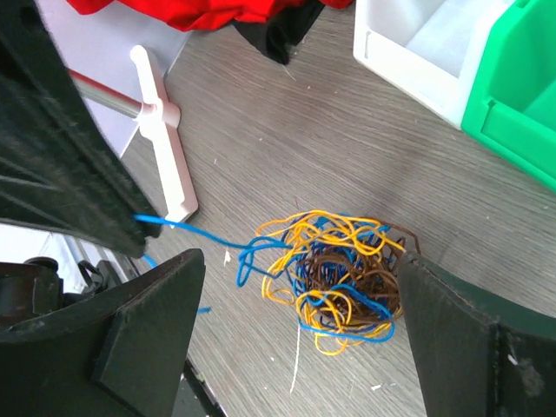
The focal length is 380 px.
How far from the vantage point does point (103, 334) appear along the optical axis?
0.080 meters

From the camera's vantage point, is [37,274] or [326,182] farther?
[37,274]

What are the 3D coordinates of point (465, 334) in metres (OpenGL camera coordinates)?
(0.044, -0.030, -0.084)

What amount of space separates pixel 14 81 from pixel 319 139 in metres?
0.260

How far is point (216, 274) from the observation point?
385 mm

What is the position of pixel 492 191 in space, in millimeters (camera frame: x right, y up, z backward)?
(141, 11, -237)

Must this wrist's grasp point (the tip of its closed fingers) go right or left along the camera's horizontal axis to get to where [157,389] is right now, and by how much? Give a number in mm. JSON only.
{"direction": "left", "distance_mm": 42}

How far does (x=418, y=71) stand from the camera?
253mm

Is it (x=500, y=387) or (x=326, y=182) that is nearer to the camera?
(x=500, y=387)

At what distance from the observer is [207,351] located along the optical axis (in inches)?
14.21

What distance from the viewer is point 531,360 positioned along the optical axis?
59 millimetres

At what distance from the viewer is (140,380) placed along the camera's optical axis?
0.315 ft

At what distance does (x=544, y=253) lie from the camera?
20.8 centimetres

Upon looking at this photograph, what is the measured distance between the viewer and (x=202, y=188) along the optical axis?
1.452 ft

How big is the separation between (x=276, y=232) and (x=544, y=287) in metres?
0.209

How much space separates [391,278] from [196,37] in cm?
49.2

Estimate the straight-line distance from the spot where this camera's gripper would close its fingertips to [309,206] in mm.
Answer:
186

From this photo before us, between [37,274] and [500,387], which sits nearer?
[500,387]

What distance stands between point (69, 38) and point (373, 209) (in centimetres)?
53.8

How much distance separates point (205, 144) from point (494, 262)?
0.347 metres

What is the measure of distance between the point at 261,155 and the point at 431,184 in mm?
185

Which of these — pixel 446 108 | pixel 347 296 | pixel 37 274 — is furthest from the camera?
pixel 37 274

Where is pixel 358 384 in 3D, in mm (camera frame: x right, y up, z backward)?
(57, -123, -257)

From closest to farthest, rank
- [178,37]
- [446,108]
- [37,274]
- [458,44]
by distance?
[446,108]
[458,44]
[37,274]
[178,37]

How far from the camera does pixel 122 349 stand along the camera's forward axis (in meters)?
0.087

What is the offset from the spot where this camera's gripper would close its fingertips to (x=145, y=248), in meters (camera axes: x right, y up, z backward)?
(-0.058, 0.004, 0.002)

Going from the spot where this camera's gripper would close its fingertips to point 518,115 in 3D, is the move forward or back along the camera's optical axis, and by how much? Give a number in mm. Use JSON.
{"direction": "forward", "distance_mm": 48}
